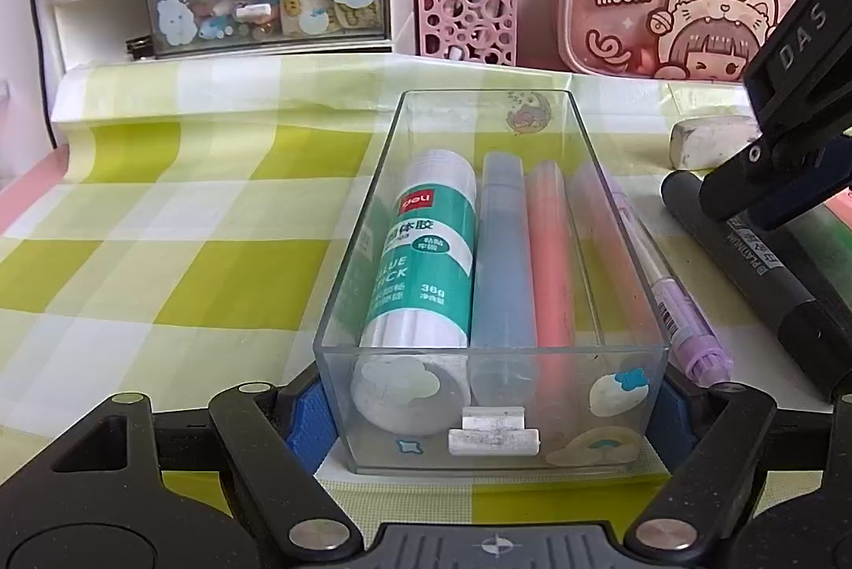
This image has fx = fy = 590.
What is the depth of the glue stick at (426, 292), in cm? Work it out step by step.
True size ~ 2.6 cm
Edges: (372, 291), (470, 294)
Size in the image = sqrt((470 - 372)**2 + (294 - 291)**2) = 98 px
Depth = focal length * true size / size in the image = 590 * 2.6 / 98 = 15.7 cm
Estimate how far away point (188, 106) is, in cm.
27.0
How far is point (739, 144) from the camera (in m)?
0.281
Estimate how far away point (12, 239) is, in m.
0.217
